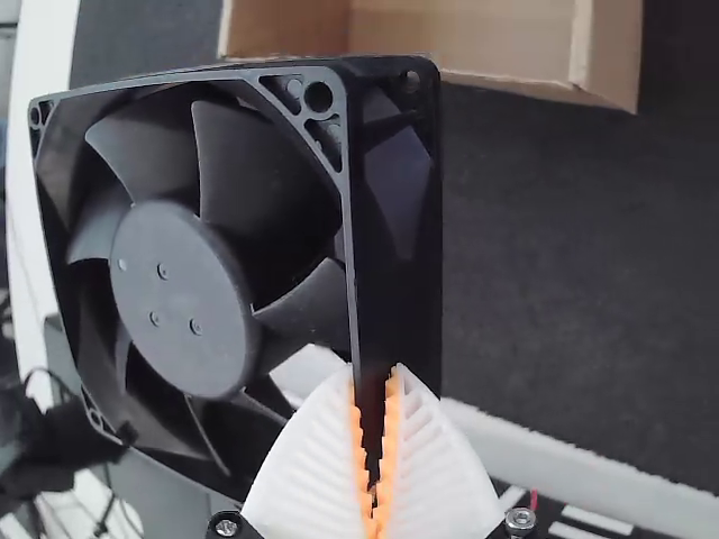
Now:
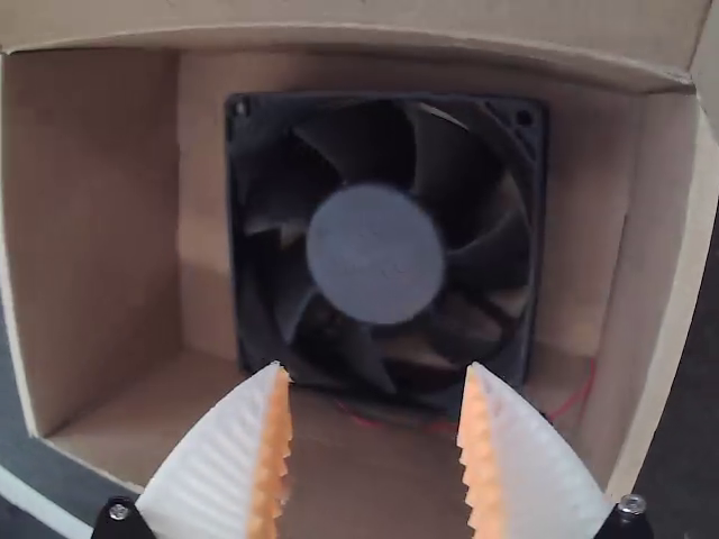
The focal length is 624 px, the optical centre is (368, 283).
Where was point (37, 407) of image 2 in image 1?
[239, 37]
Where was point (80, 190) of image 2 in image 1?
out of view
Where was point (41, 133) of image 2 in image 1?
out of view
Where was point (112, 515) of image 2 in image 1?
on the gripper
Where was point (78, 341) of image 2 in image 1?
[277, 16]
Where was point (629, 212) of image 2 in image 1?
out of view
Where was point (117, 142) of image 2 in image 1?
out of view
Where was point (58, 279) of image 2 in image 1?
out of view
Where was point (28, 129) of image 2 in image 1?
out of view
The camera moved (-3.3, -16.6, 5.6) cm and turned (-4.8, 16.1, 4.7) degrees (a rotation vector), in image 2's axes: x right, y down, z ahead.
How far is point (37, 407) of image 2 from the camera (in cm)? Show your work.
Match in image 1: (239, 37)
Lens distortion: too large to triangulate
Estimated depth ≈ 16.7 cm
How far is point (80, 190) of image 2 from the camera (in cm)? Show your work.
Match in image 1: out of view, so can't triangulate
Estimated depth ≈ 17.6 cm
